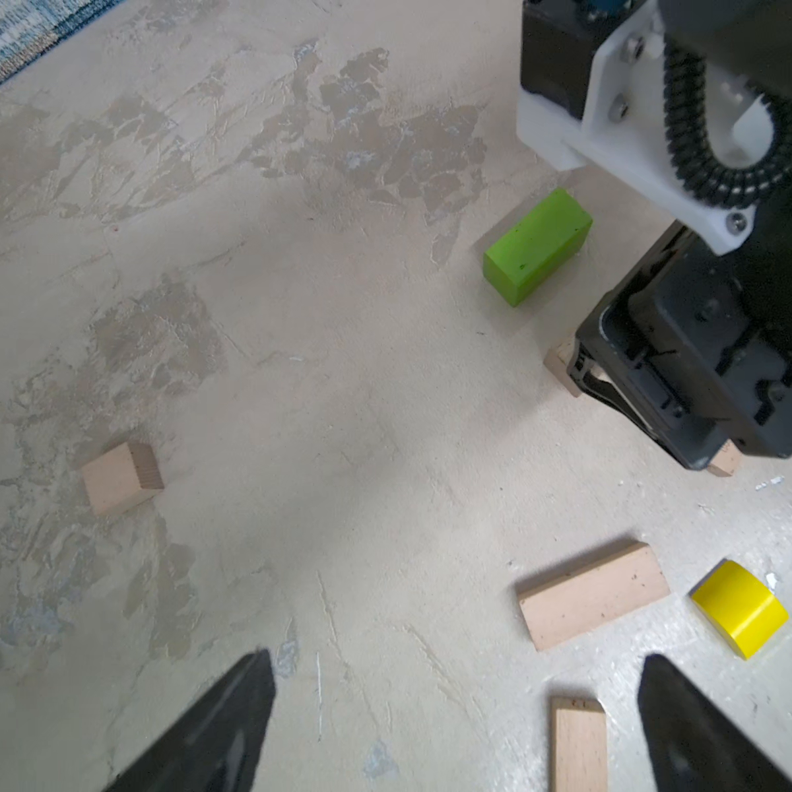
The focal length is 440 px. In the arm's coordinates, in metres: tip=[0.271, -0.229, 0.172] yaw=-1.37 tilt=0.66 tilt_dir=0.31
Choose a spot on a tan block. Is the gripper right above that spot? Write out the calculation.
Tan block: at (619, 584)
Going straight down, the gripper lands at: (476, 534)
Gap right in the picture: about 0.074 m
Gap up in the picture: about -0.021 m
Picture right, in the arm's axes = (cos(yaw), sin(yaw)) = (cos(-1.37), sin(-1.37)) = (0.199, -0.980)
Picture up, in the arm's axes = (-sin(yaw), cos(yaw)) = (0.980, 0.199)
Move = gap right * picture right + gap up * picture up = 0.074 * (0.199, -0.980) + (-0.021) * (0.980, 0.199) = (-0.006, -0.077) m
Goal = tip + move = (0.271, -0.229) + (-0.006, -0.077) = (0.265, -0.306) m
Length of the move = sqrt((-0.006)^2 + (-0.077)^2) = 0.077 m
Lined up (within 0.02 m)? 0.077 >= 0.02, so no
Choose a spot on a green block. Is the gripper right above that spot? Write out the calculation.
Green block: at (548, 235)
Going straight down, the gripper lands at: (476, 534)
Gap right in the picture: about 0.046 m
Gap up in the picture: about 0.159 m
Picture right, in the arm's axes = (cos(yaw), sin(yaw)) = (cos(-1.37), sin(-1.37)) = (0.199, -0.980)
Picture up, in the arm's axes = (-sin(yaw), cos(yaw)) = (0.980, 0.199)
Move = gap right * picture right + gap up * picture up = 0.046 * (0.199, -0.980) + 0.159 * (0.980, 0.199) = (0.165, -0.013) m
Goal = tip + move = (0.271, -0.229) + (0.165, -0.013) = (0.436, -0.242) m
Length of the move = sqrt(0.165^2 + (-0.013)^2) = 0.166 m
Lined up (within 0.02 m)? 0.166 >= 0.02, so no
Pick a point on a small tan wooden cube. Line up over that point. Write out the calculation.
Small tan wooden cube: at (121, 476)
Going straight down, the gripper lands at: (476, 534)
Gap right in the picture: about -0.201 m
Gap up in the picture: about 0.032 m
Picture right, in the arm's axes = (cos(yaw), sin(yaw)) = (cos(-1.37), sin(-1.37)) = (0.199, -0.980)
Picture up, in the arm's axes = (-sin(yaw), cos(yaw)) = (0.980, 0.199)
Move = gap right * picture right + gap up * picture up = -0.201 * (0.199, -0.980) + 0.032 * (0.980, 0.199) = (-0.009, 0.203) m
Goal = tip + move = (0.271, -0.229) + (-0.009, 0.203) = (0.262, -0.026) m
Length of the move = sqrt((-0.009)^2 + 0.203^2) = 0.203 m
Already lined up (within 0.02 m)? 0.203 >= 0.02, so no
